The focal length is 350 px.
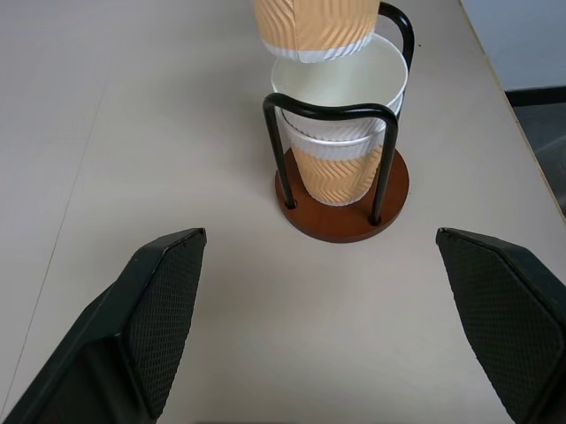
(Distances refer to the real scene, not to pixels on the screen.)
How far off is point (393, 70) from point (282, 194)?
0.127 m

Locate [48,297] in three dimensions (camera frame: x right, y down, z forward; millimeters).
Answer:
(-186, 67, 271)

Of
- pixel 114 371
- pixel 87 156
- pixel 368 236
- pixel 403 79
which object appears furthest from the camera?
pixel 87 156

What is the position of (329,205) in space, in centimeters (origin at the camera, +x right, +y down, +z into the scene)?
(3.5, -0.6, 27.0)

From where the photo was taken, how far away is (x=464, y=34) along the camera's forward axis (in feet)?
1.138

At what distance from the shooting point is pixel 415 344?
225mm

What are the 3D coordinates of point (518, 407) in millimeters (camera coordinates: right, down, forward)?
(47, 39, 68)

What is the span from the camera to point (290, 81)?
0.644 feet

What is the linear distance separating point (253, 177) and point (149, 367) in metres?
0.236

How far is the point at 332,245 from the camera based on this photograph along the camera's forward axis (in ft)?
0.857

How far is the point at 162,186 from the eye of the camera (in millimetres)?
305

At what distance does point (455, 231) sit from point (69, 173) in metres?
0.344

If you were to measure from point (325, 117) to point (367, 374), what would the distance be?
16.2 cm

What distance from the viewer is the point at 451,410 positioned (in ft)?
0.676

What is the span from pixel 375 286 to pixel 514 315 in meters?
0.178

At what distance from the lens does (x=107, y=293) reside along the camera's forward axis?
2.67 inches

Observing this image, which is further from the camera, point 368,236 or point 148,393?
point 368,236

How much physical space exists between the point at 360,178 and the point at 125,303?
0.628 ft

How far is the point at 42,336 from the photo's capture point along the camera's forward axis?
0.843ft

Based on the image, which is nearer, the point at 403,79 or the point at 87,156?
the point at 403,79

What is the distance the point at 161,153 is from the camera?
0.323 metres

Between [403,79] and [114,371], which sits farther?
[403,79]

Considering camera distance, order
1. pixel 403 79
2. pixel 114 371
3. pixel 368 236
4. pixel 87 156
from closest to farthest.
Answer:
pixel 114 371 → pixel 403 79 → pixel 368 236 → pixel 87 156
